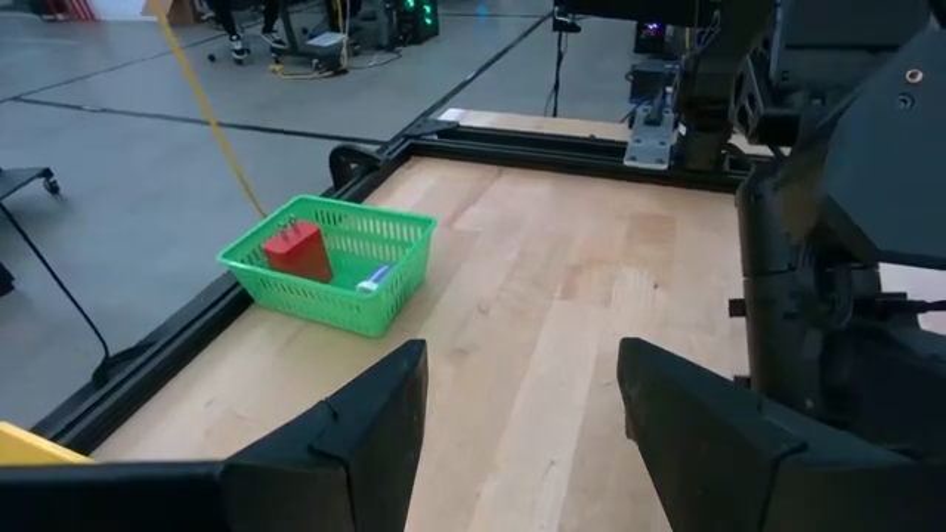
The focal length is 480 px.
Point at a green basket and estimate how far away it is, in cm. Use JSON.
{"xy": [333, 259], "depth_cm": 47.4}
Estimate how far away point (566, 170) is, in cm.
59.5
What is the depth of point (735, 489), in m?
0.066
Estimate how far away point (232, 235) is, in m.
2.090
